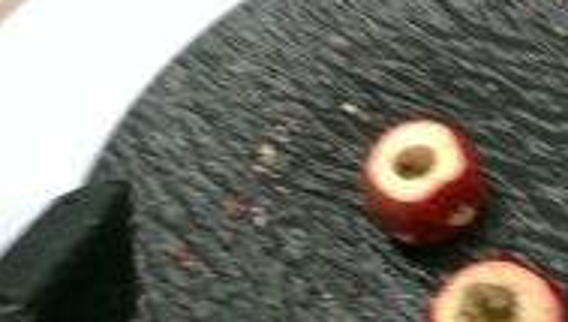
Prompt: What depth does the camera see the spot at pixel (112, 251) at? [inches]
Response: 3.5 inches

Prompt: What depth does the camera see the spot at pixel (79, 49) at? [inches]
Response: 12.6 inches

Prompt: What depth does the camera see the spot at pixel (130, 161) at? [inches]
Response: 8.6 inches

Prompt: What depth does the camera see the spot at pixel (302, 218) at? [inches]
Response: 7.5 inches

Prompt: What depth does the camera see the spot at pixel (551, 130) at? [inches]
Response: 6.7 inches

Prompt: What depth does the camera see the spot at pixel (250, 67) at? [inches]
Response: 8.9 inches

